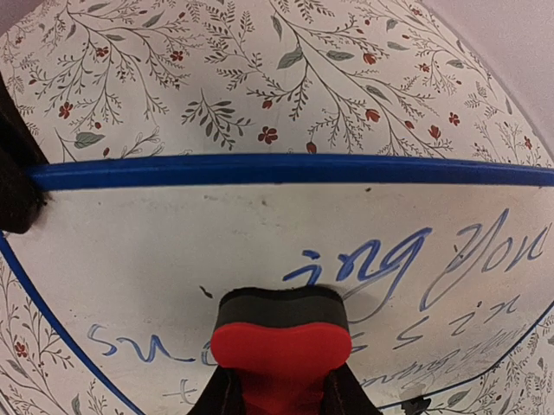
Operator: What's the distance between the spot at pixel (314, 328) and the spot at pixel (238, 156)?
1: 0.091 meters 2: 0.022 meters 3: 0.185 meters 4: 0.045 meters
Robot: 4: 0.045 meters
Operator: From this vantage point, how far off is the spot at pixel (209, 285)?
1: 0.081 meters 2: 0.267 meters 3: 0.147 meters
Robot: 1: 0.081 meters
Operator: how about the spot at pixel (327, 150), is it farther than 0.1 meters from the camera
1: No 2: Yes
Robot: 2: Yes
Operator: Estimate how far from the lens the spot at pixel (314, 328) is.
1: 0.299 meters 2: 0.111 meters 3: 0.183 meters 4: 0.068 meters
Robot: 4: 0.068 meters
